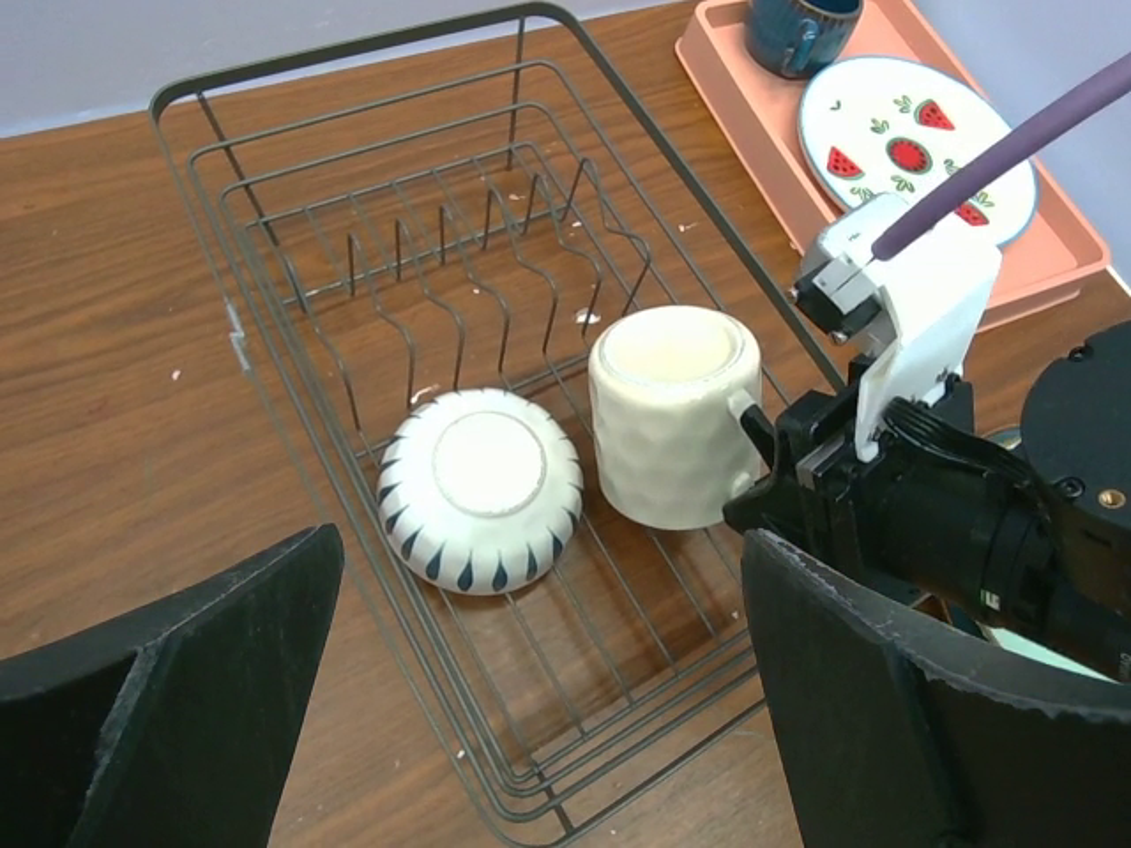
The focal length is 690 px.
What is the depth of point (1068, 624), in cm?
19.8
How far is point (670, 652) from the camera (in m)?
0.397
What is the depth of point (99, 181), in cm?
44.5
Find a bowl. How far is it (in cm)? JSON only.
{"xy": [479, 488], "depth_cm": 33.4}
